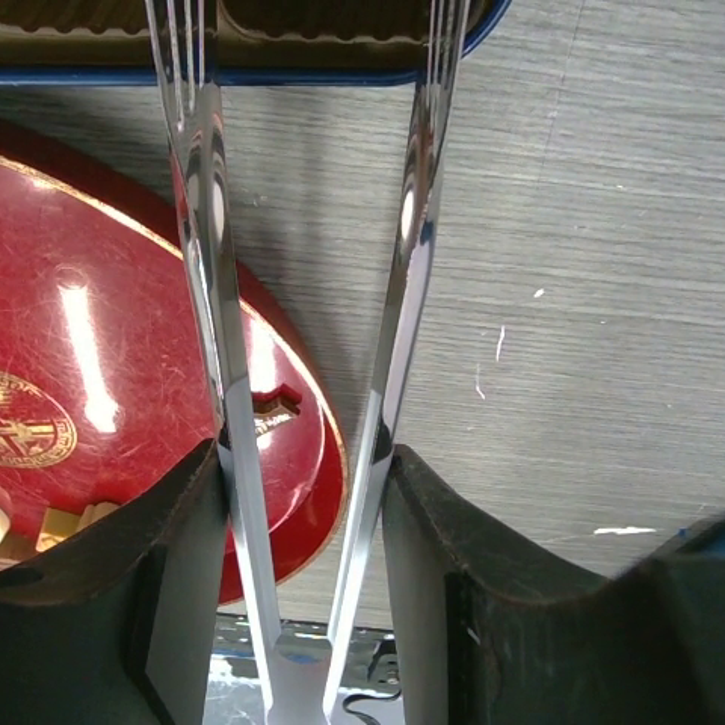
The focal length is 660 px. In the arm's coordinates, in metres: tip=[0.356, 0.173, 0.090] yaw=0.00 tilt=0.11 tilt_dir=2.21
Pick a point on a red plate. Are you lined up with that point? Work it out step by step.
Red plate: pixel (0, 286)
Where the gripper would land: (321, 251)
Error right in the image ≈ -0.109 m
Error up in the image ≈ -0.017 m
Image right, in the arm's axes = (cos(yaw), sin(yaw)) = (cos(0.00), sin(0.00)) = (1.000, 0.000)
Image up, in the arm's axes = (-sin(yaw), cos(yaw)) = (0.000, 1.000)
Move = error right * image right + error up * image up = -0.109 * (1.000, 0.000) + (-0.017) * (0.000, 1.000) = (-0.109, -0.017) m
New position = tip + move = (0.356, 0.173) + (-0.109, -0.017) = (0.247, 0.156) m
Distance to move = sqrt((-0.109)^2 + (-0.017)^2) = 0.110 m
Lined up (within 0.02 m)? 0.110 >= 0.02, so no
